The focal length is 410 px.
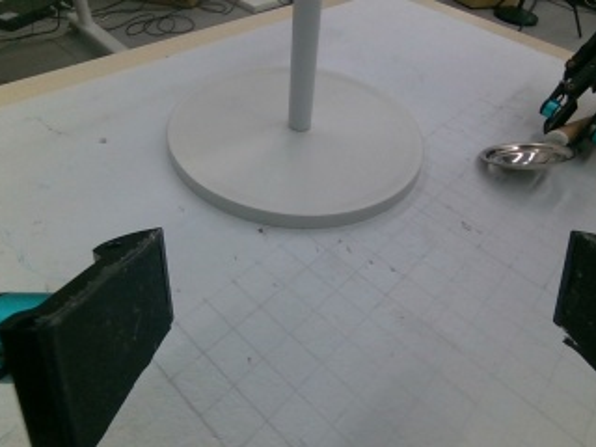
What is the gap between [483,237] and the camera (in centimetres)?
28.0

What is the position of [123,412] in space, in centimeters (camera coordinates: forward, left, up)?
(19.0, 8.0, -8.7)

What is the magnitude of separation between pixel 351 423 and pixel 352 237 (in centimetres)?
11.9

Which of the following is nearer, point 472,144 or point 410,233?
point 410,233

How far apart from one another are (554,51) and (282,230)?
512mm

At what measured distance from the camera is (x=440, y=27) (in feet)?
1.80

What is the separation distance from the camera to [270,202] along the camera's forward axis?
0.902ft

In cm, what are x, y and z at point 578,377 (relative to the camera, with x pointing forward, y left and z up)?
(21.2, -15.5, -8.5)

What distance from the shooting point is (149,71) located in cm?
40.1

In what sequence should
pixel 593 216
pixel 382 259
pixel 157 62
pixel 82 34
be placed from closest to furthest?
pixel 382 259 → pixel 593 216 → pixel 157 62 → pixel 82 34

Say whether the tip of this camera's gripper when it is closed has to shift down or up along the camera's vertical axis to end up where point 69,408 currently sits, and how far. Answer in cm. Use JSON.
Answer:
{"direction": "down", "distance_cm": 1.9}

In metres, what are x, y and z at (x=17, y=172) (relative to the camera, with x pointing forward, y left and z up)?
(0.294, 0.196, 0.036)

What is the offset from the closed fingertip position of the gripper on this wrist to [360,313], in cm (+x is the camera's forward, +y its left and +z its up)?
(12.0, -2.0, -4.5)

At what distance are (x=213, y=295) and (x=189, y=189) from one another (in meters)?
0.09

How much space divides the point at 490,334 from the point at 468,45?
0.43 metres

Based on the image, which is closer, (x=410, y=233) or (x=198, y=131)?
(x=410, y=233)

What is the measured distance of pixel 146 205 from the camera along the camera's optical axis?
280 mm

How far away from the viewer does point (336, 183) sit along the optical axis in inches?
11.51

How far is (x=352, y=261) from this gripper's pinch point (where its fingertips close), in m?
0.15

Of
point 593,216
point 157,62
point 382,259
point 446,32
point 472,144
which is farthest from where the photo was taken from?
point 446,32

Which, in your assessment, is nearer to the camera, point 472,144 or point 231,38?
point 472,144

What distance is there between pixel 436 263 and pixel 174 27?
1993 millimetres

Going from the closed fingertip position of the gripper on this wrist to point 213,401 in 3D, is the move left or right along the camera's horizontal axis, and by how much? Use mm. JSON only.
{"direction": "left", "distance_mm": 57}

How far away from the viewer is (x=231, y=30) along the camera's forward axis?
485 millimetres

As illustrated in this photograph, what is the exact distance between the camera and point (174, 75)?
39.9 centimetres

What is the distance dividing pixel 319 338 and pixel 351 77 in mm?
302

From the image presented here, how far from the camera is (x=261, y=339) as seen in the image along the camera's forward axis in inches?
8.58
